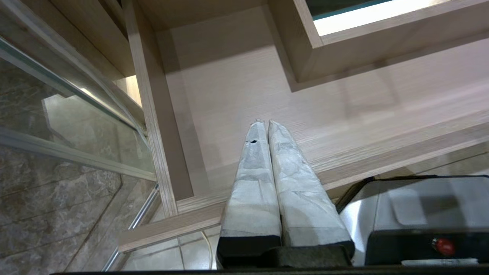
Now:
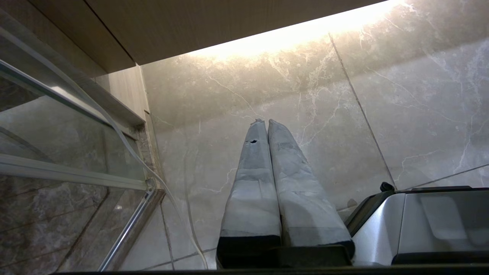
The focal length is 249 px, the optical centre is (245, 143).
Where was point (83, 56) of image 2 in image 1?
[106, 63]
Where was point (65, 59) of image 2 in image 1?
[94, 66]
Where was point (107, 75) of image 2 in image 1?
[125, 79]
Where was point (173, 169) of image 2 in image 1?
hidden
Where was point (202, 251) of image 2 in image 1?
[207, 236]
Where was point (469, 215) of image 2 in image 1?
[434, 199]
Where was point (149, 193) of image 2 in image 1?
[159, 184]
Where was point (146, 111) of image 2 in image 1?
hidden
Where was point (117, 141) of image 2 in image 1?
[129, 138]
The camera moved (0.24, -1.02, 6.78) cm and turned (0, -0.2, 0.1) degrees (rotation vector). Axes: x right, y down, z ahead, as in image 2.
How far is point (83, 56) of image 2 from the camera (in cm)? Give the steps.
Match in image 1: (106, 63)
Lens distortion: small
Without the rotation = (106, 63) rotated by (0, 0.2, -0.1) degrees = (107, 63)
Shift in x = 107 - 83 = 24 px
Pixels from centre = 107 - 245 = -138 px
Depth = (focal length · move right - pixels from centre · move ahead) / shift = (249 · 0.24 - (-138) · 6.78) / 24 = (59.76 - (-935.64)) / 24 = 995.4 / 24 = 41.5 cm
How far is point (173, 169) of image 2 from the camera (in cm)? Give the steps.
Match in image 1: hidden, so can't triangulate
Depth ≈ 65.0 cm
